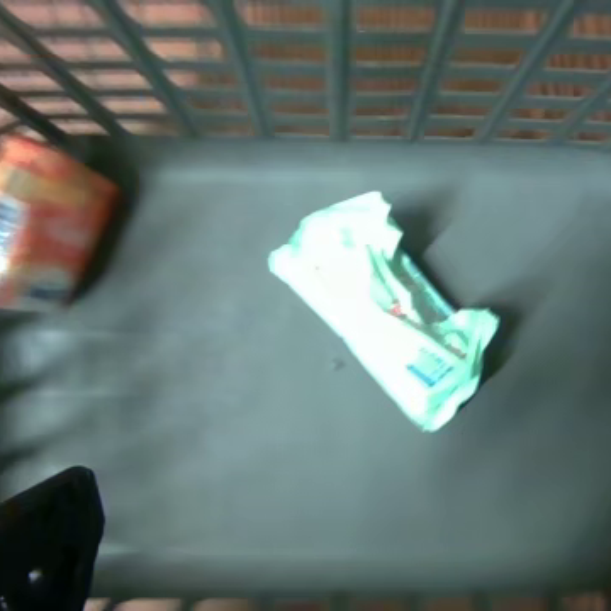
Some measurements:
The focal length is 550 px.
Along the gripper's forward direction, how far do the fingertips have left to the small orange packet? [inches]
6 inches
